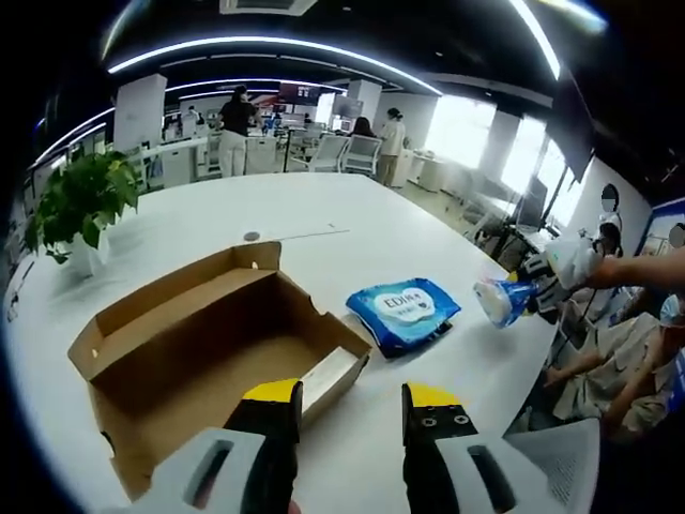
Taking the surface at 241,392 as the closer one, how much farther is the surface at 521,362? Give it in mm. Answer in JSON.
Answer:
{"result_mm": 110}
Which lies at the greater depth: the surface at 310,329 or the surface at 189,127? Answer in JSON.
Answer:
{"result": "surface at 189,127"}
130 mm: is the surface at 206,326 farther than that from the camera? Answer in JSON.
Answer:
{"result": true}
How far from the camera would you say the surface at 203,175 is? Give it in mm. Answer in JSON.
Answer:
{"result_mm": 2272}
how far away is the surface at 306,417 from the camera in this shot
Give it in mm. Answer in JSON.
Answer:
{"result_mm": 189}
